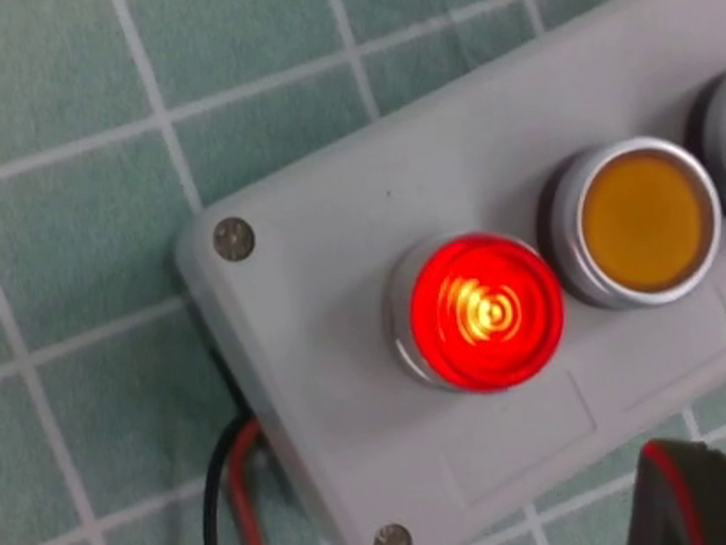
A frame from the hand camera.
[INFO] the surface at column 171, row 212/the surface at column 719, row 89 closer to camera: surface at column 719, row 89
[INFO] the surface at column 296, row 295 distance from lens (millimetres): 178
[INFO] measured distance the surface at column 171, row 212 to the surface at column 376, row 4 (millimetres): 69
